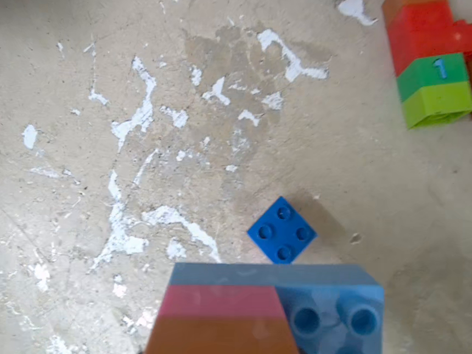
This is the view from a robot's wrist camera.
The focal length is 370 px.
Laying a cloth over one half of the frame, right or left, which half leaves the long light-blue brick @ 333,328 uncovered?
Answer: left
A rangefinder aimed at the dark blue square brick @ 282,231 accidentally measured the pink brick @ 220,303 instead. Is the resulting reading for the dark blue square brick @ 282,231 too low or too high?
Answer: too low
Of the two ends of the x-interval covering the pink brick @ 220,303 and the long light-blue brick @ 333,328, which, left or right, is set by the pink brick @ 220,303?
Answer: left
